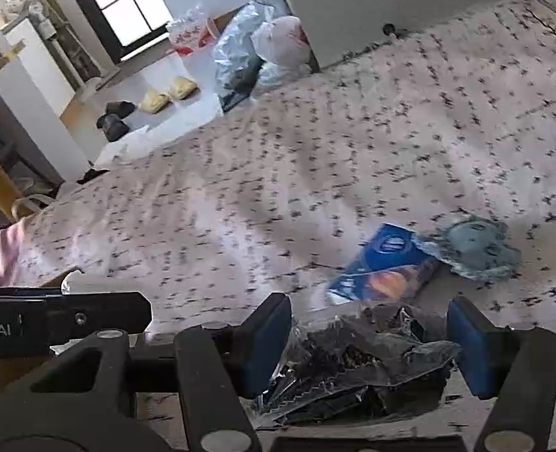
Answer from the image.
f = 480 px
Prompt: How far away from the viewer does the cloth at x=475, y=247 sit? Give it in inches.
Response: 11.8in

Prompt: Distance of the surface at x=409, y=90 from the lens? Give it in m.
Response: 0.493m

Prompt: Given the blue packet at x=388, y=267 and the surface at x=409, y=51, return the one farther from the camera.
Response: the surface at x=409, y=51

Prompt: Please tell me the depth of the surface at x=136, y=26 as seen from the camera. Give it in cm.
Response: 307.1cm

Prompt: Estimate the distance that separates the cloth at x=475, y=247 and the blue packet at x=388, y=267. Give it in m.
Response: 0.061m

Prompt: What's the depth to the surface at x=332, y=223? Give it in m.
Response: 0.421m

